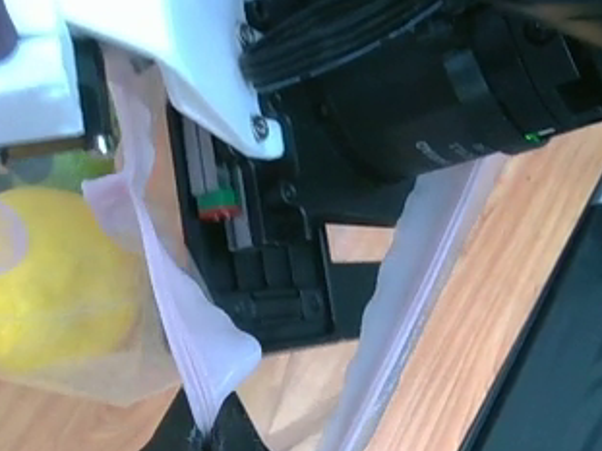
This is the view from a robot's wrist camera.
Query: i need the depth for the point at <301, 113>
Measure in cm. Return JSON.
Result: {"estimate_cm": 17.3}
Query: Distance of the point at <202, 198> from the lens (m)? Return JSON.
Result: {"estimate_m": 0.168}
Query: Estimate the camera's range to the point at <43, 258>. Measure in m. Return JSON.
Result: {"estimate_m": 0.236}
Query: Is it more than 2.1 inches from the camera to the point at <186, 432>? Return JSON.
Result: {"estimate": true}
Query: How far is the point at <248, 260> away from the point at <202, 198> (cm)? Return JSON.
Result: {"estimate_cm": 1.9}
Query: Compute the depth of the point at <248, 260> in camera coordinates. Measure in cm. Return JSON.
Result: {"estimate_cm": 17.5}
